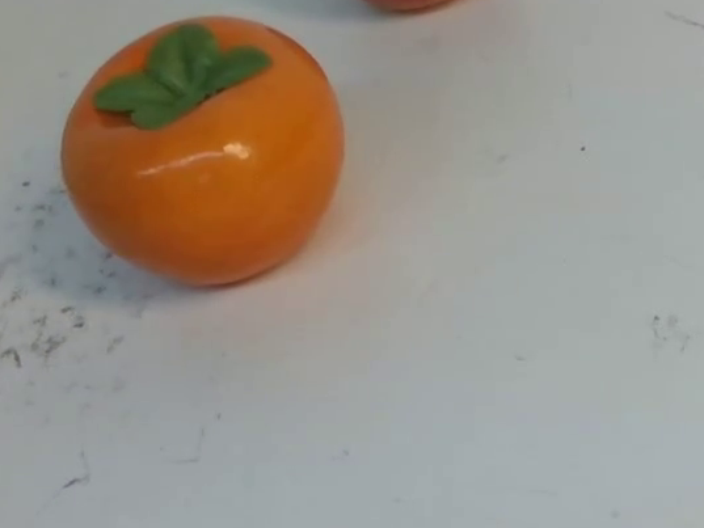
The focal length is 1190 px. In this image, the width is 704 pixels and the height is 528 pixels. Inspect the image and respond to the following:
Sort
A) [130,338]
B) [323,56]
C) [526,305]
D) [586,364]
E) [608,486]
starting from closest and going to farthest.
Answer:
[608,486]
[586,364]
[526,305]
[130,338]
[323,56]

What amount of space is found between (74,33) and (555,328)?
30.1cm

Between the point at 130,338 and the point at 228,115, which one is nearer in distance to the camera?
the point at 228,115

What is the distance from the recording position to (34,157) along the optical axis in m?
0.471

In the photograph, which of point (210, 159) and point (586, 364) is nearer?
point (586, 364)

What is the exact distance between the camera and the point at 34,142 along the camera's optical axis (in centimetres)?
47.9

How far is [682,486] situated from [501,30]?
230mm

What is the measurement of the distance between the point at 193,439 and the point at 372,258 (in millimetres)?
79

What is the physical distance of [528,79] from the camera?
42.2cm

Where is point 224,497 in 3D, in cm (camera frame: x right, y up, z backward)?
(-3.2, -6.0, -31.3)

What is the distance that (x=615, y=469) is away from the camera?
0.924ft

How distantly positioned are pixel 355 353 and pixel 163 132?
8.1 cm

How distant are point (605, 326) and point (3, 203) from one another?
0.236m

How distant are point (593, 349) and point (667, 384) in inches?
0.98

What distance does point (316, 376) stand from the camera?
0.337 m

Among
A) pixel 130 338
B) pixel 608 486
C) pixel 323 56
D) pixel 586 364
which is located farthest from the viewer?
pixel 323 56

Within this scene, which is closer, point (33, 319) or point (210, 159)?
point (210, 159)

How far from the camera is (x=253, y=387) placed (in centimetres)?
34.2

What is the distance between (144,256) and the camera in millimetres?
358

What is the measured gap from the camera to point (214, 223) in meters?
0.348

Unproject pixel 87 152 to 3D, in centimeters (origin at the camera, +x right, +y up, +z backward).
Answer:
(-7.4, 3.1, -35.8)

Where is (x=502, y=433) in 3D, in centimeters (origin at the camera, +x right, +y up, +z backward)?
(3.8, -4.3, -30.1)

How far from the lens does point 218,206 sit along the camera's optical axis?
1.134 feet
